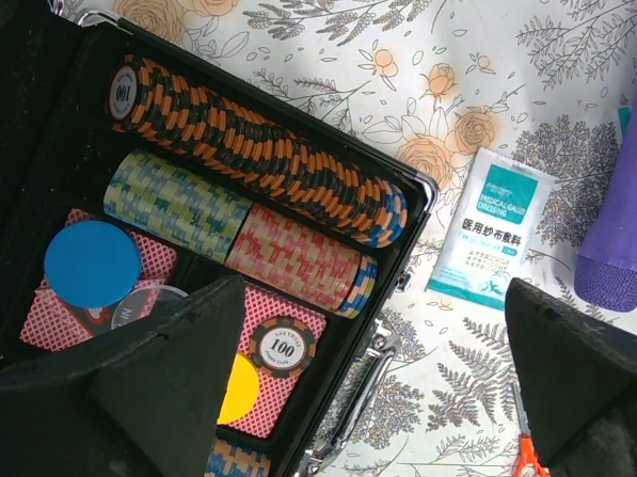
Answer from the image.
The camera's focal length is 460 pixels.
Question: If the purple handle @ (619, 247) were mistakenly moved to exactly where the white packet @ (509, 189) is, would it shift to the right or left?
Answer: left

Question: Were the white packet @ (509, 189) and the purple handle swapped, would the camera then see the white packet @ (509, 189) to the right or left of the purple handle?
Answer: right

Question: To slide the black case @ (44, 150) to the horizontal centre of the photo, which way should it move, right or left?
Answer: right

